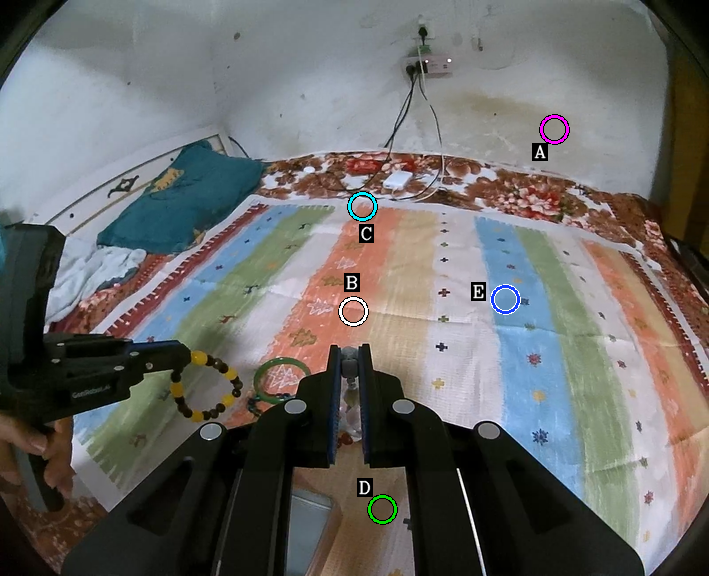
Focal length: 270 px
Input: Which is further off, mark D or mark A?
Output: Mark A.
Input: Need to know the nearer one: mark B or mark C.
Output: Mark B.
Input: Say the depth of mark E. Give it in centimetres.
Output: Approx. 41.3 centimetres.
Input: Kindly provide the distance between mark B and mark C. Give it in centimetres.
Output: Approx. 41.0 centimetres.
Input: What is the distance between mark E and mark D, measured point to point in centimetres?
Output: Approx. 37.2 centimetres.
